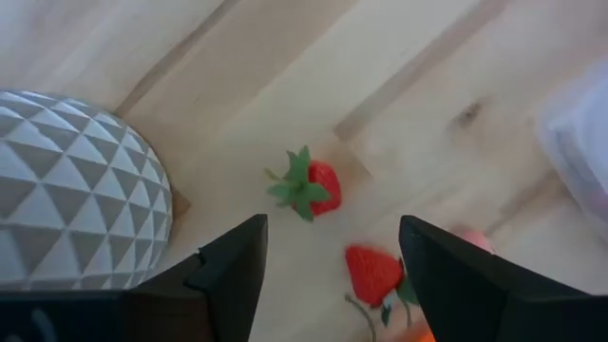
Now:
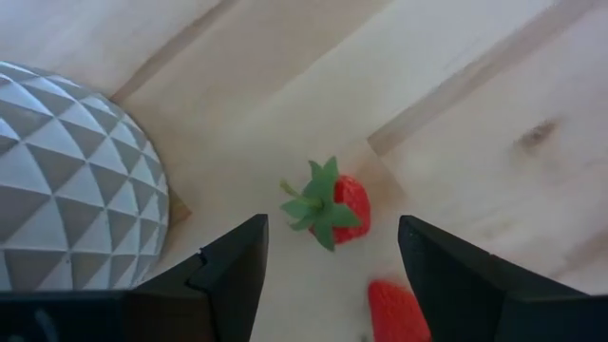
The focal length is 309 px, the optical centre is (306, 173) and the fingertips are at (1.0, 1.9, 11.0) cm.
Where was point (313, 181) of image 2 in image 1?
[291, 168]
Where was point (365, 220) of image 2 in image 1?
[337, 196]
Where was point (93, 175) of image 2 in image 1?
[116, 177]
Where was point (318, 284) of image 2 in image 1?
[303, 251]
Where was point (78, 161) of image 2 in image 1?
[103, 167]
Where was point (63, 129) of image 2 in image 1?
[88, 142]
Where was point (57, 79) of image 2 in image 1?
[71, 101]
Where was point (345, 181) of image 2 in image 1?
[317, 165]
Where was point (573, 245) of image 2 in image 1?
[503, 203]
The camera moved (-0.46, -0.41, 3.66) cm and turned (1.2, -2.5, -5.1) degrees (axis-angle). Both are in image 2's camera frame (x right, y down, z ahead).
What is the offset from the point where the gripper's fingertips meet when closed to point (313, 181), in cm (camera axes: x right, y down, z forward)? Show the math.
Match in image 1: (291, 168)
Lens distortion: small
Without the rotation = (291, 168) rotated by (-1.2, 2.5, 5.1) degrees = (305, 174)
Parallax in x = 305 - 313 = -8 px, too small to triangulate
Depth by eye: about 15.0 cm
Right of the camera = (x - centre x) * depth / focal length = (313 - 306) * 15.0 / 309 = 0.3 cm
Down from the camera = (y - centre y) * depth / focal length = (181 - 173) * 15.0 / 309 = 0.4 cm
From the fingertips = (right, down, depth) - fingertips = (0.3, 0.4, 15.0) - (1.0, 1.9, 11.0) = (-0.7, -1.5, 4.0) cm
If I closed now, would that point be between the fingertips? no
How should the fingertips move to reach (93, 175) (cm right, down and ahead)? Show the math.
Match in image 1: (116, 177)
Lens distortion: small
Without the rotation = (116, 177) rotated by (-1.2, 2.5, 5.1) degrees = (134, 167)
Parallax in x = 134 - 93 = 41 px
Pixels from centre = 134 - 306 = -172 px
Depth = (focal length * move right - pixels from centre * move ahead) / parallax = (309 * (-0.46) - (-172) * 3.66) / 41 = (-142.14 - (-629.52)) / 41 = 487.38 / 41 = 11.9 cm
Right of the camera = (x - centre x) * depth / focal length = (93 - 306) * 11.9 / 309 = -8.2 cm
Down from the camera = (y - centre y) * depth / focal length = (175 - 173) * 11.9 / 309 = 0.1 cm
From the fingertips = (right, down, depth) - fingertips = (-8.2, 0.1, 11.9) - (1.0, 1.9, 11.0) = (-9.2, -1.8, 0.9) cm
If I closed now, would that point be between the fingertips? no
